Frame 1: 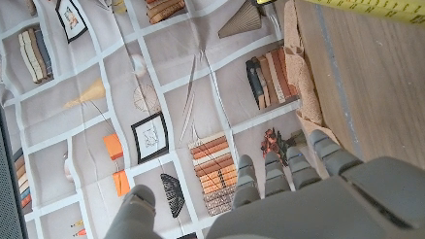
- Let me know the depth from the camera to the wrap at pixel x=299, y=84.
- 38.0 cm
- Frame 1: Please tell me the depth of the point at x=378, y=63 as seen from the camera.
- 17.6 cm
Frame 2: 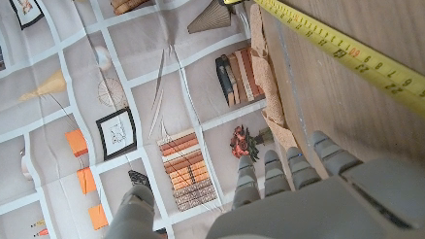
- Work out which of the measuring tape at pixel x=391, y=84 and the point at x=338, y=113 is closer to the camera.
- the measuring tape at pixel x=391, y=84
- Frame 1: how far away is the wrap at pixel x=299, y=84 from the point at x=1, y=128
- 170.0 cm
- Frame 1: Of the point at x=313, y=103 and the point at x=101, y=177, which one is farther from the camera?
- the point at x=101, y=177
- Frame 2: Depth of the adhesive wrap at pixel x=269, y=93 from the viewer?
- 40.1 cm
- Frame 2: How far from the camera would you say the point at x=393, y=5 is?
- 9.8 cm
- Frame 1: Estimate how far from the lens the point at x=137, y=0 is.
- 66.2 cm
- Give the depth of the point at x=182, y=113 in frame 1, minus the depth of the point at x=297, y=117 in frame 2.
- 30.1 cm
